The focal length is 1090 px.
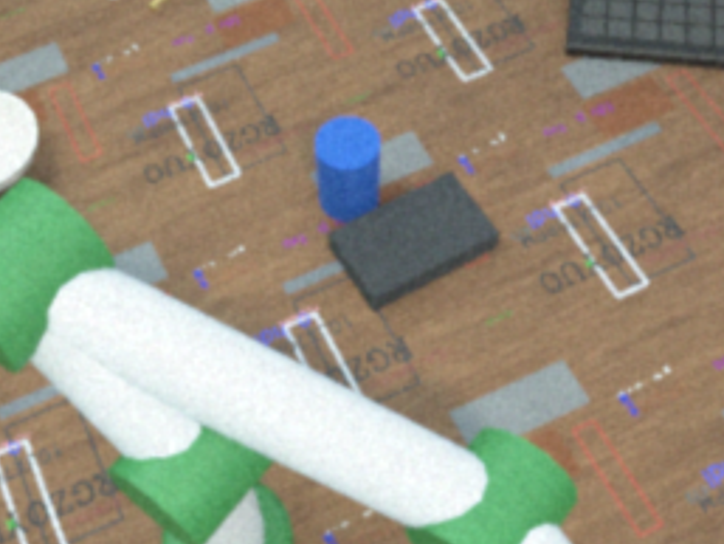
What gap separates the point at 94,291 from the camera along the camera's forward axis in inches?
17.93

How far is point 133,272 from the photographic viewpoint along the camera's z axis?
747 millimetres

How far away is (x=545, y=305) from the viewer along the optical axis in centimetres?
73.2

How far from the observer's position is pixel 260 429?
478 millimetres

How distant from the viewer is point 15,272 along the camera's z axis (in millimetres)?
437

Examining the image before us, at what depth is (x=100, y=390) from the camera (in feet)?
1.533
